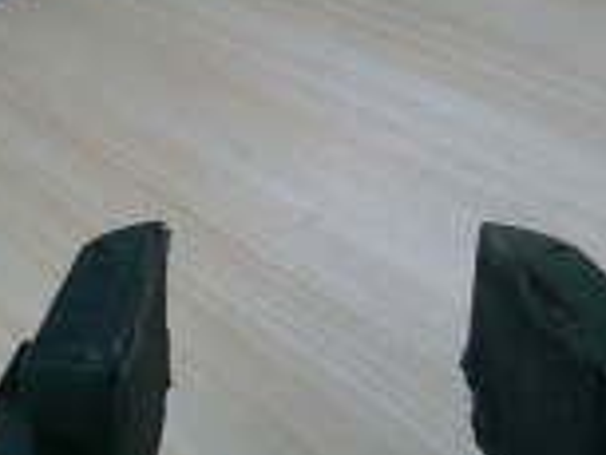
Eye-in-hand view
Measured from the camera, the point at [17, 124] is 22 cm away.
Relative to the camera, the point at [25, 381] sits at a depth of 7 cm.
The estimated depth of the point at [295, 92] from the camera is 21 cm.
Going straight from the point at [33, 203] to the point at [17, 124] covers 3 cm.
